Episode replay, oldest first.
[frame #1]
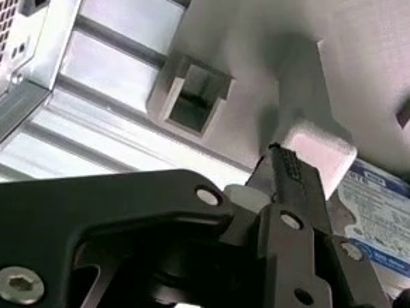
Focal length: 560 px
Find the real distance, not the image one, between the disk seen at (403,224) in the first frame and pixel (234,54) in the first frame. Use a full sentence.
The distance of the disk seen at (403,224) in the first frame from pixel (234,54) in the first frame is about 0.14 meters.
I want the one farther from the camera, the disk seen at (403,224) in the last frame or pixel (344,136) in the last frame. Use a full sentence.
Depth comparison of the disk seen at (403,224) in the last frame and pixel (344,136) in the last frame: the farther is the disk seen at (403,224) in the last frame.
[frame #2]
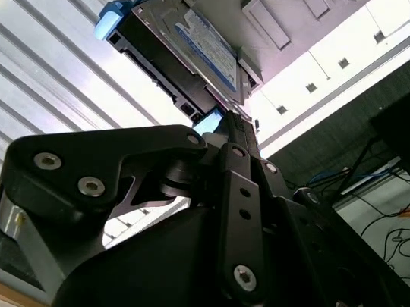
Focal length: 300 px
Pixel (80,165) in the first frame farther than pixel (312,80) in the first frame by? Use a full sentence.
The distance from the camera to pixel (80,165) in the first frame exceeds that to pixel (312,80) in the first frame by 0.13 meters.
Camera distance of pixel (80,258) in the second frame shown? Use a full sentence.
Pixel (80,258) in the second frame shown is at a depth of 0.07 meters.
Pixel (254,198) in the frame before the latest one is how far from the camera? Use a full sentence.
Pixel (254,198) in the frame before the latest one lies at roughly 0.14 meters from the camera.
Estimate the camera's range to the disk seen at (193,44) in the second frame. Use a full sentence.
In camera coordinates, the disk seen at (193,44) in the second frame has a depth of 0.19 meters.
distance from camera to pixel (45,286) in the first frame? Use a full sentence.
The camera is separated from pixel (45,286) in the first frame by 0.08 meters.
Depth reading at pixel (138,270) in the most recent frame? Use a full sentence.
From the lens, pixel (138,270) in the most recent frame is about 0.06 meters away.
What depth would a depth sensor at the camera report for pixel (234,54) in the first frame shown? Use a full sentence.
From the lens, pixel (234,54) in the first frame shown is about 0.34 meters away.
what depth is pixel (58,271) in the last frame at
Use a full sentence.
The distance from the camera to pixel (58,271) in the last frame is 0.07 meters.
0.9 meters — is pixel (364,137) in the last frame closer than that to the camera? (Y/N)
N
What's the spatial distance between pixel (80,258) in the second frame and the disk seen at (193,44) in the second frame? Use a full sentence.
The 3D distance between pixel (80,258) in the second frame and the disk seen at (193,44) in the second frame comes to 0.16 meters.
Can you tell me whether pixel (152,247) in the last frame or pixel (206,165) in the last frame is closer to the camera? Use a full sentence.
Between pixel (152,247) in the last frame and pixel (206,165) in the last frame, the one closer to the camera is pixel (152,247) in the last frame.
